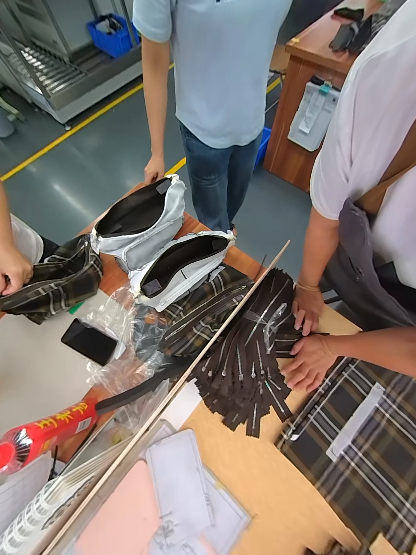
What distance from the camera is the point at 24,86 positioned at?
1.671 metres

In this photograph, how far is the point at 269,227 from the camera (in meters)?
1.695

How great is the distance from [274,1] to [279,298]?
0.639 meters

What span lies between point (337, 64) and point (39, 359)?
1.671 meters

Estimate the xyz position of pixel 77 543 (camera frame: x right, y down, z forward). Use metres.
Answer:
(-0.266, 0.544, 0.388)

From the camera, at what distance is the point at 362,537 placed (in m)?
0.385

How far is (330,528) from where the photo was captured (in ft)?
1.297

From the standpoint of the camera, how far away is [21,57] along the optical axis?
4.724ft

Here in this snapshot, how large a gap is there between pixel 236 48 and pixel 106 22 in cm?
226.5

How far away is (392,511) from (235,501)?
0.326 metres

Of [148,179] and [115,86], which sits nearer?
[148,179]

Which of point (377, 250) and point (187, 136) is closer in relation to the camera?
point (377, 250)

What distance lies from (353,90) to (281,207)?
1621 millimetres

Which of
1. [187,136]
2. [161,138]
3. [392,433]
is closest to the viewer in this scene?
[392,433]

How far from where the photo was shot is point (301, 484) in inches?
16.63

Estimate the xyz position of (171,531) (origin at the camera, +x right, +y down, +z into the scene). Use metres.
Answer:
(-0.073, 0.512, 0.383)

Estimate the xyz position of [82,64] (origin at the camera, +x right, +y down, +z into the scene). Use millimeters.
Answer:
(-1121, -1913, 1702)

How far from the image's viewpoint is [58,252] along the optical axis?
1.751 feet

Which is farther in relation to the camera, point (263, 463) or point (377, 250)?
point (263, 463)

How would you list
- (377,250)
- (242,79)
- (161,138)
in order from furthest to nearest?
(161,138) → (242,79) → (377,250)

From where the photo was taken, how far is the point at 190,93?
1.815 ft

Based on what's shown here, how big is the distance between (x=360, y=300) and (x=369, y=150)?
20.74 inches

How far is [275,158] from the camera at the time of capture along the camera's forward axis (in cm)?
138.8
